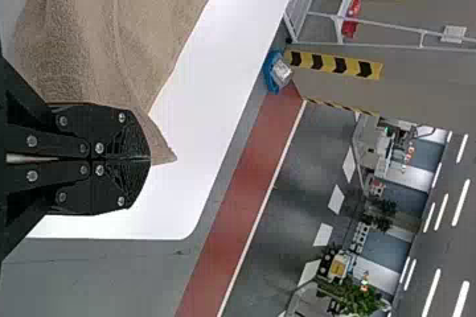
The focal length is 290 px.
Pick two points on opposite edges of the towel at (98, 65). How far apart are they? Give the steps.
True size ≈ 17.6 cm
Edge pixels: (17, 50), (166, 79)
Size in pixels = sqrt((166 - 17)^2 + (79 - 50)^2) = 152 px
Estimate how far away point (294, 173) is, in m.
3.763
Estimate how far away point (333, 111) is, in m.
4.593
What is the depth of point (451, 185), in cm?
969.3
